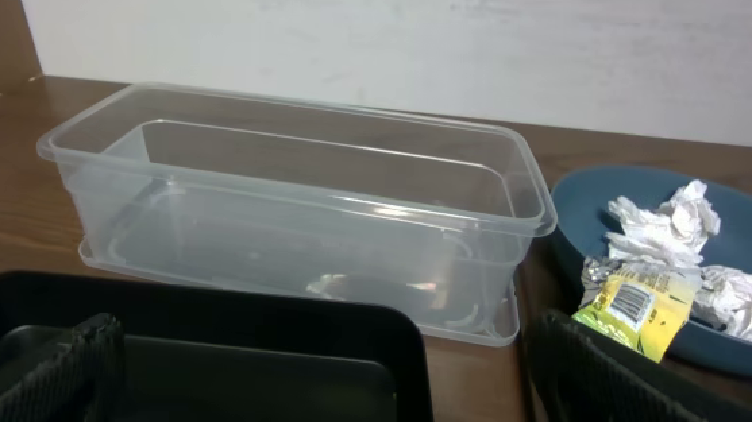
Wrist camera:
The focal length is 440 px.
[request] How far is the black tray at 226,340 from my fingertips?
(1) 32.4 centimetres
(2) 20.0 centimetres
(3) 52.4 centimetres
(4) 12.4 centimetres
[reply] 2
